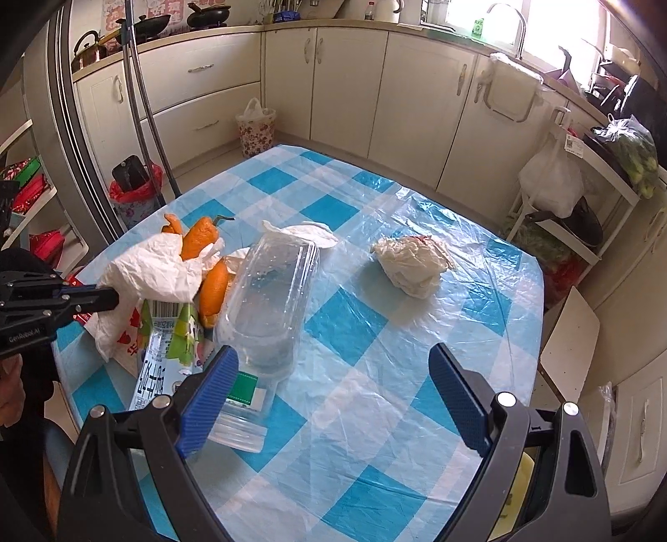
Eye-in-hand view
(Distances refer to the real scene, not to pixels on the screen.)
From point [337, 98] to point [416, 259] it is 1.154 m.
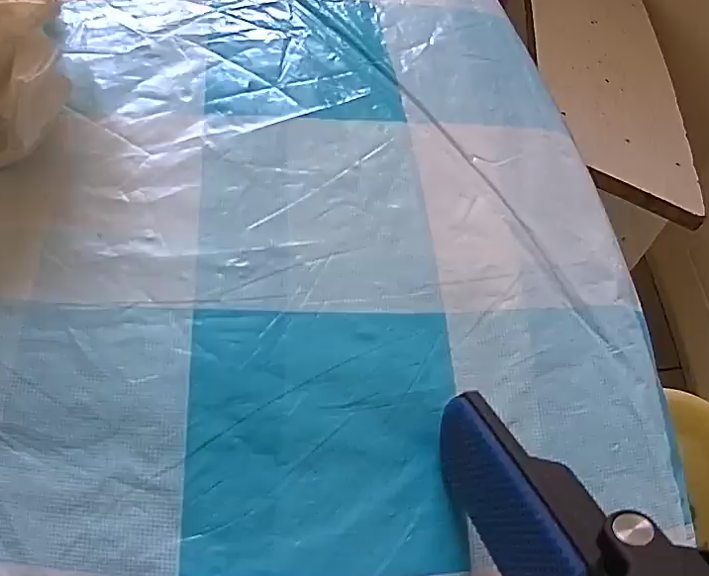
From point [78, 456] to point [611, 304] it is 0.128 m.
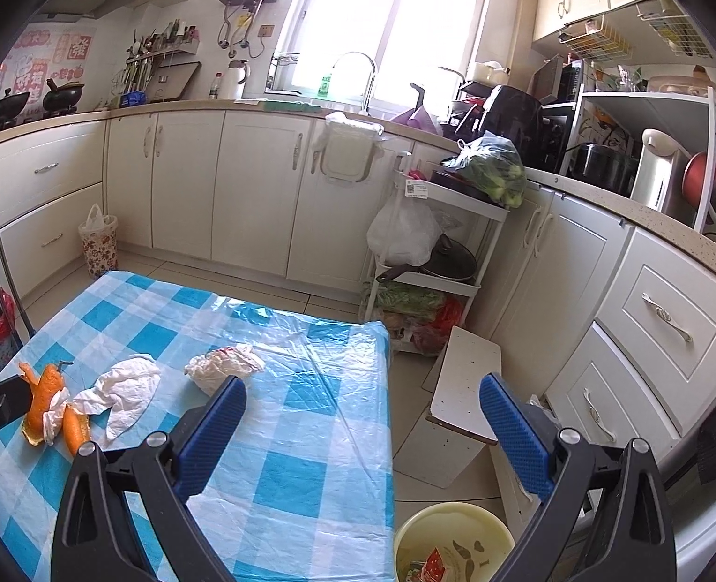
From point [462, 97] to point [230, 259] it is 1.401 m.
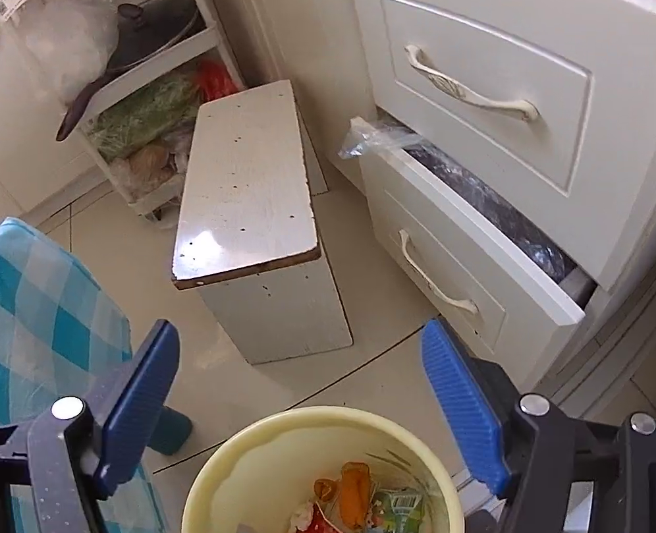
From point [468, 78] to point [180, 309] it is 0.638 m.
